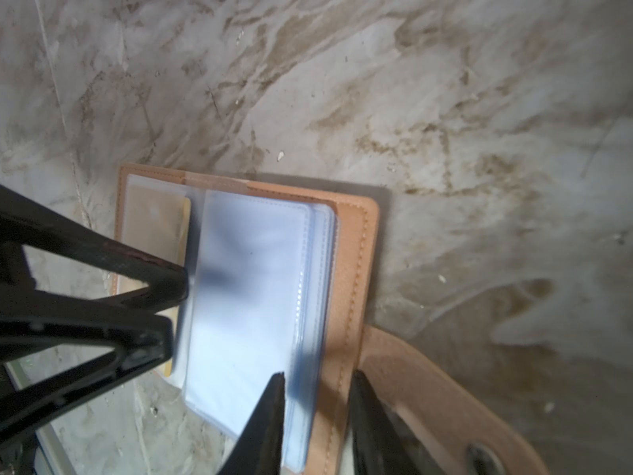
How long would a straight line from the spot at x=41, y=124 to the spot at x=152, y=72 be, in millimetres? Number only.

168

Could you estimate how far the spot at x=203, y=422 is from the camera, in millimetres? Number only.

137

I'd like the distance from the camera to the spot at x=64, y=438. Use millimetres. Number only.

218

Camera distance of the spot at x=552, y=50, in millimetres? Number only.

70

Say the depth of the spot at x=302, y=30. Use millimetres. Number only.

107

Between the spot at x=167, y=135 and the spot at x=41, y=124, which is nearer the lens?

spot at x=167, y=135

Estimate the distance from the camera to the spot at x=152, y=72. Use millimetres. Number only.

156

